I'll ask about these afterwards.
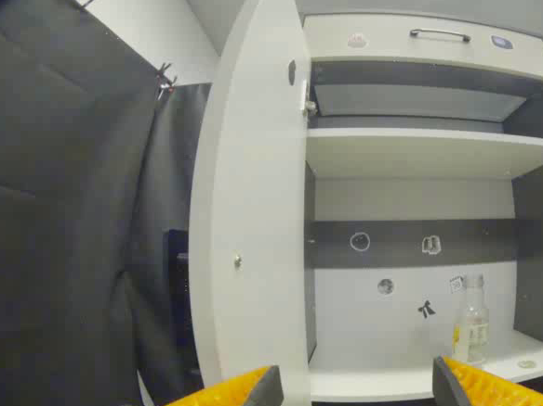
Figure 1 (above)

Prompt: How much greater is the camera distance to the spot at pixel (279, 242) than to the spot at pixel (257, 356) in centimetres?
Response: 8.9cm.

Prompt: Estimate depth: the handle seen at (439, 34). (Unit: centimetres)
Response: 42.2cm.

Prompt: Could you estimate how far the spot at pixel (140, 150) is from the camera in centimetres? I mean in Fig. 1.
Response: 115.2cm.

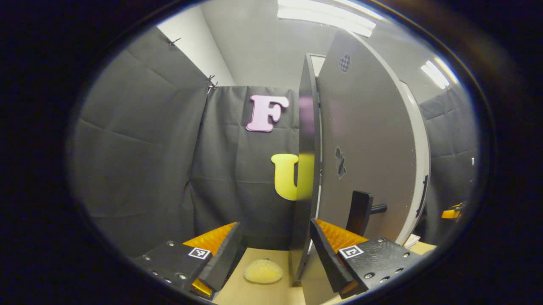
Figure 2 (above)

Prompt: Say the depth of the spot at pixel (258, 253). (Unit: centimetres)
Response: 71.9cm.

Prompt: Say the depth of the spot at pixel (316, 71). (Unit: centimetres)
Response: 37.8cm.

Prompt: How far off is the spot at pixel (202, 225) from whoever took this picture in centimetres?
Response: 72.4cm.

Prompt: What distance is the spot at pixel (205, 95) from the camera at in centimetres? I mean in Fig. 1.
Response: 129.5cm.

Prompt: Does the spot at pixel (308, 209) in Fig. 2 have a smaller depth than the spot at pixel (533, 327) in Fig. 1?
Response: Yep.

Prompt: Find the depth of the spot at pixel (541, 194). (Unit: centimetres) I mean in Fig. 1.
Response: 43.1cm.

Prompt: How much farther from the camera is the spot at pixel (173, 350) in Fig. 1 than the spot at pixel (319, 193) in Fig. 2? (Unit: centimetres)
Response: 59.1cm.

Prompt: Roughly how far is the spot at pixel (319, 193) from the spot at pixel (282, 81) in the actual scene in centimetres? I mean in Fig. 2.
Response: 275.8cm.

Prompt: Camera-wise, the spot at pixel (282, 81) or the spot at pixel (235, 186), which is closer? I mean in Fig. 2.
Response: The spot at pixel (235, 186).

